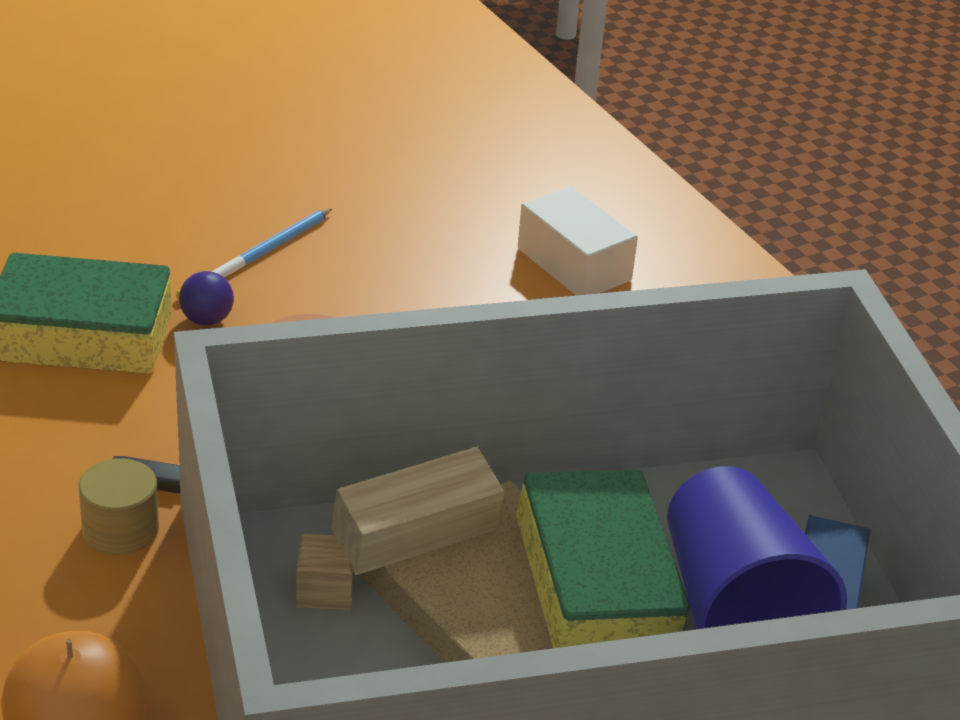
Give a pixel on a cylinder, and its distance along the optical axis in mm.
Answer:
(119, 506), 1016 mm

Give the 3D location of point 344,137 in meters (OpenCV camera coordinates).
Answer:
(-0.096, -0.157, 1.377)

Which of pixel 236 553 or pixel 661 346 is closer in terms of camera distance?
pixel 236 553

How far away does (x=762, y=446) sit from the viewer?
44.33 inches

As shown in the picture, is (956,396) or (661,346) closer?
(661,346)

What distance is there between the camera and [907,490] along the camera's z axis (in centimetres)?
102.0

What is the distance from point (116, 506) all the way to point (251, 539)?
76 millimetres

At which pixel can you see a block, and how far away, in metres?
(416, 509), 0.987 metres

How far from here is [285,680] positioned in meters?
0.970

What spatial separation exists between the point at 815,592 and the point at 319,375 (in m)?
0.276

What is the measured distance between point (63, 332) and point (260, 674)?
385 mm

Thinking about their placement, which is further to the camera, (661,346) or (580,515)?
(661,346)

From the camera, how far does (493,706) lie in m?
0.832

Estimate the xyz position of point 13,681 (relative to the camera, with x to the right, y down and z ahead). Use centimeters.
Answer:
(-21.4, 14.7, 89.6)

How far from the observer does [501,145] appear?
1382 millimetres

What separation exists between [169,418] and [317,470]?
0.117 m

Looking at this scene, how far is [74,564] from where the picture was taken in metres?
1.029

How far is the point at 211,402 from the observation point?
0.953m

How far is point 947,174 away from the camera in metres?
2.532
